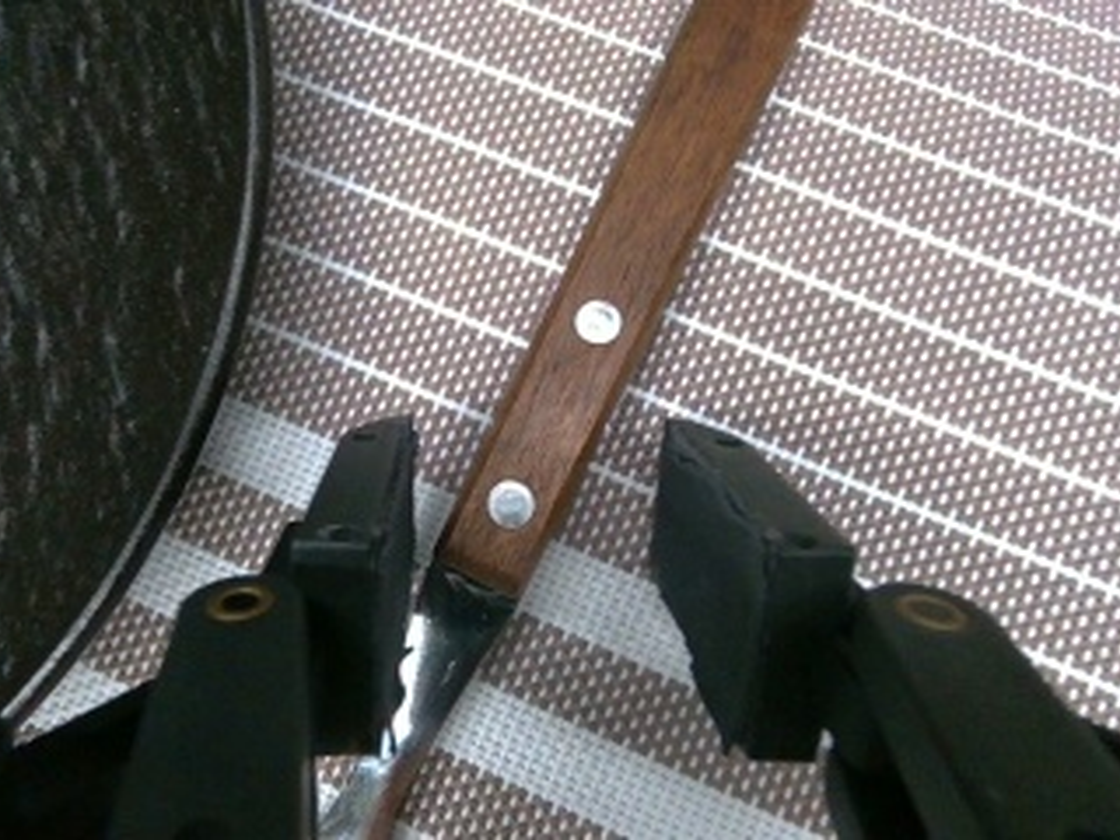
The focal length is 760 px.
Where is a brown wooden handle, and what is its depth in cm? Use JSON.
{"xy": [736, 33], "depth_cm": 10.8}
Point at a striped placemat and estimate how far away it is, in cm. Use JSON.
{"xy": [932, 327], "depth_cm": 11.3}
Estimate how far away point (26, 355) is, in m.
0.106
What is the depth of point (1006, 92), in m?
0.116
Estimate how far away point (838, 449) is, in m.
0.112
